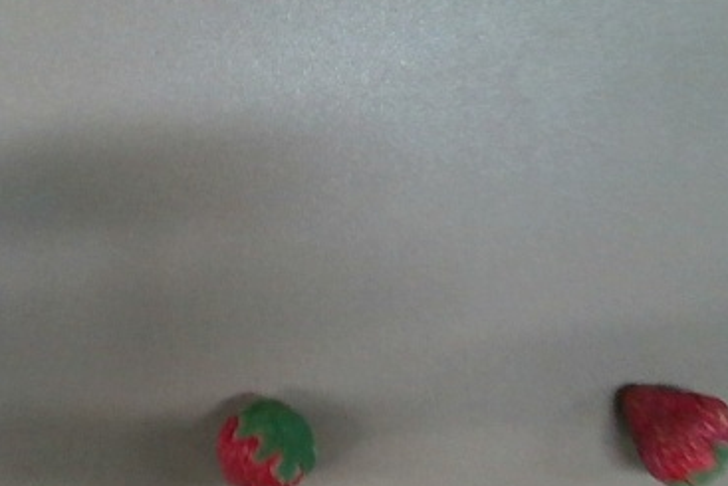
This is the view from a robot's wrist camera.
Measured across, the small red strawberry at x=685, y=431 comes to 1.2 inches.
From the viewpoint of this photo, the small red strawberry at x=685, y=431 is 9.6 inches away.
